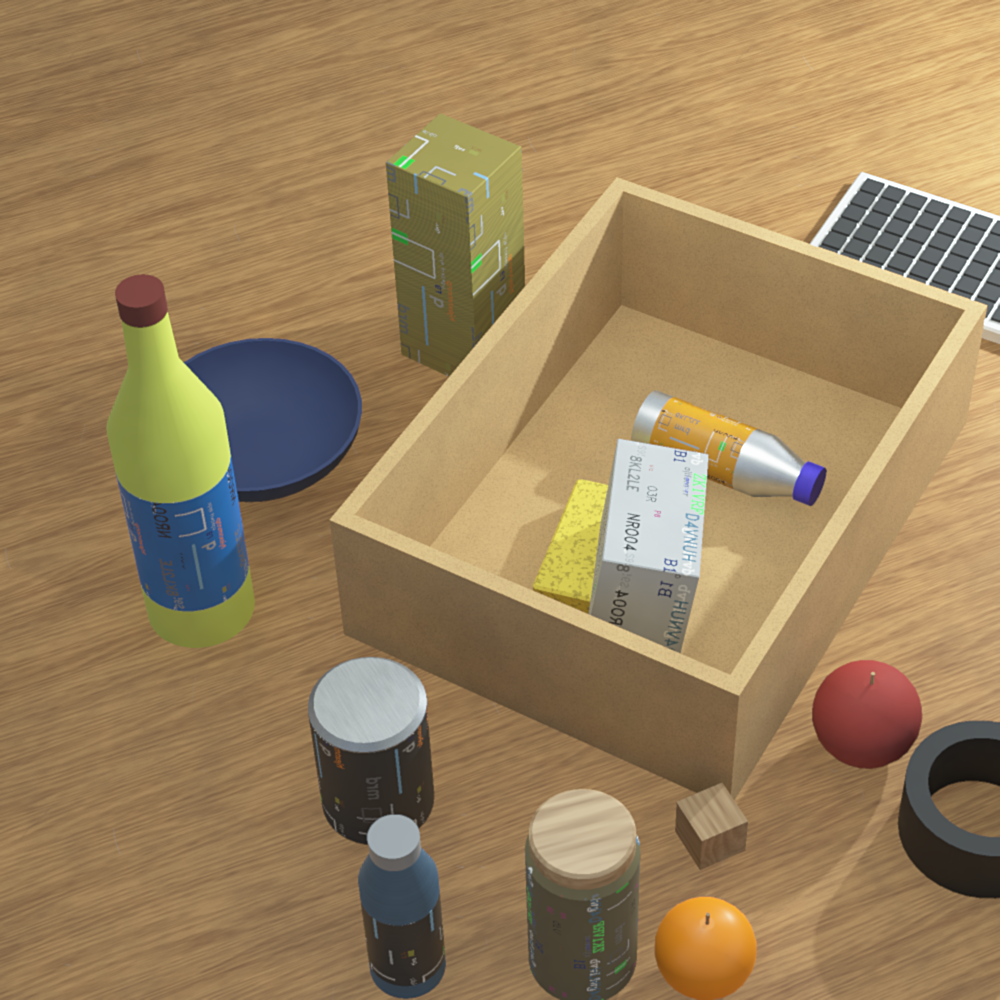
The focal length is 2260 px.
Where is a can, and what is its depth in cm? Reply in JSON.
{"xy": [371, 745], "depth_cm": 137.9}
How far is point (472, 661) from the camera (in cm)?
151.5
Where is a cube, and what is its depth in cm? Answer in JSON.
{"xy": [711, 826], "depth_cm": 142.2}
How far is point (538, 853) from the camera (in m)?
1.284
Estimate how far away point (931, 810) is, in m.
1.408
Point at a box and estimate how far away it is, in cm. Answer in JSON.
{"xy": [650, 542], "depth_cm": 147.6}
